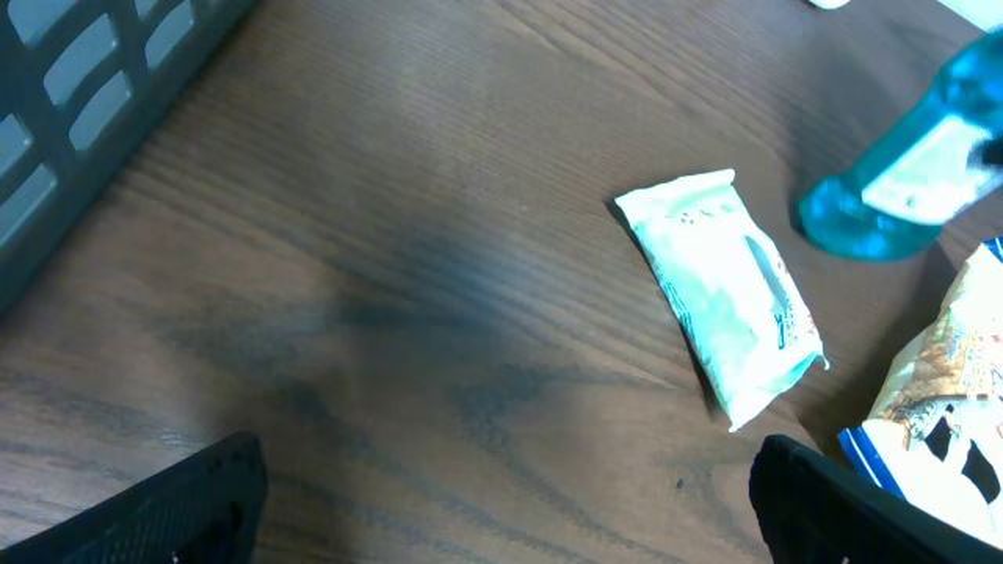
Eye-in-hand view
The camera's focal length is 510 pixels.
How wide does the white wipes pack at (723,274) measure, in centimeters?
5.8 centimeters
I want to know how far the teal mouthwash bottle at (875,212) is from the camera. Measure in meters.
0.297 meters
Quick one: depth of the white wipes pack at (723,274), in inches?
9.4 inches
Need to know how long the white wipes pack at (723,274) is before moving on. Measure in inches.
4.5 inches
